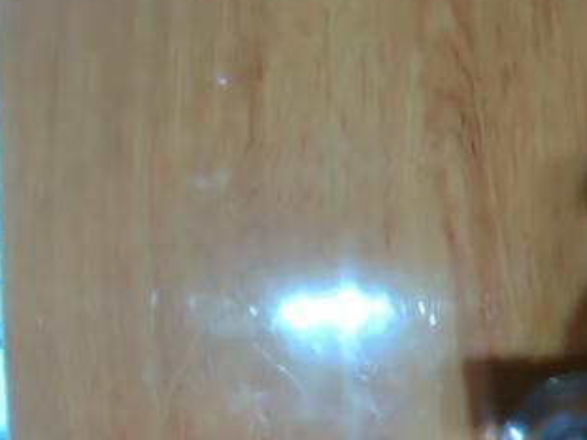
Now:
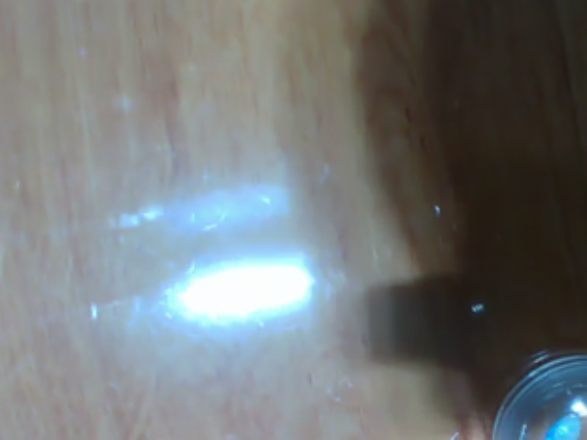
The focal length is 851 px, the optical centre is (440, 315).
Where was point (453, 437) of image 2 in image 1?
[466, 432]
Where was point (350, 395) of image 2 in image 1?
[374, 374]
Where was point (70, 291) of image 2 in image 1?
[143, 238]
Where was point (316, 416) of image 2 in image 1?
[340, 389]
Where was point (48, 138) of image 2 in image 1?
[148, 102]
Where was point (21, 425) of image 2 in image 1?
[79, 352]
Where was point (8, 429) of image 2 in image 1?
[67, 353]
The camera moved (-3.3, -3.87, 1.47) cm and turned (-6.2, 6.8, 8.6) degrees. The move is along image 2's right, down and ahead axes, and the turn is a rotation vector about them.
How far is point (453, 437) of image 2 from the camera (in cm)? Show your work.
Match in image 1: (466, 432)
Lens distortion: small
With the camera's turn undone = (466, 432) rotated by (6.2, -6.8, -8.6) degrees = (376, 342)
Disparity in y = 342 - 437 = -95 px
Pixels from centre = 342 - 315 = 27 px
Depth = (focal length × move down - pixels from centre × move ahead) / disparity = (851 × (-3.87) - 27 × 1.47) / (-95) = (-3293.37 - 39.69) / (-95) = -3333.06 / (-95) = 35.1 cm
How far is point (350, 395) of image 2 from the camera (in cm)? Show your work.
Match in image 1: (374, 374)
Lens distortion: small
With the camera's turn undone = (374, 374) rotated by (6.2, -6.8, -8.6) degrees = (274, 299)
Disparity in y = 299 - 395 = -96 px
Pixels from centre = 299 - 315 = -16 px
Depth = (focal length × move down - pixels from centre × move ahead) / disparity = (851 × (-3.87) - (-16) × 1.47) / (-96) = (-3293.37 - (-23.52)) / (-96) = -3269.85 / (-96) = 34.1 cm
